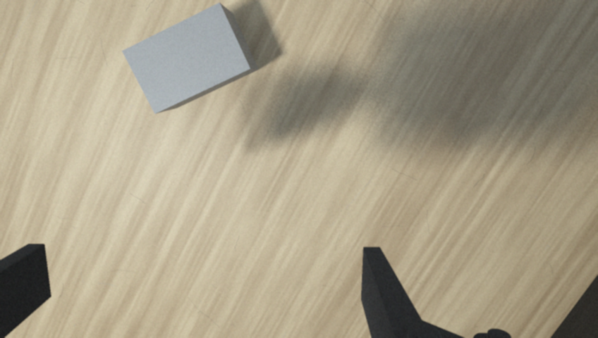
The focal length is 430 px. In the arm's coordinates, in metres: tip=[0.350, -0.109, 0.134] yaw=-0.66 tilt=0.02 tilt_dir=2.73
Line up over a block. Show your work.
Block: at (190, 58)
Spot straight below the gripper: (256, 172)
Offset right in the image ≈ -0.030 m
Offset up in the image ≈ 0.073 m
Image right, in the arm's axes = (cos(yaw), sin(yaw)) = (cos(-0.66), sin(-0.66)) = (0.790, -0.613)
Image up, in the arm's axes = (-sin(yaw), cos(yaw)) = (0.613, 0.790)
Move = offset right × image right + offset up × image up = -0.030 × (0.790, -0.613) + 0.073 × (0.613, 0.790) = (0.021, 0.076) m
New position = tip + move = (0.350, -0.109) + (0.021, 0.076) = (0.371, -0.033) m
Distance to move = √(0.021² + 0.076²) = 0.079 m
Lined up already (within 0.02 m)? 0.079 ≥ 0.02, so no
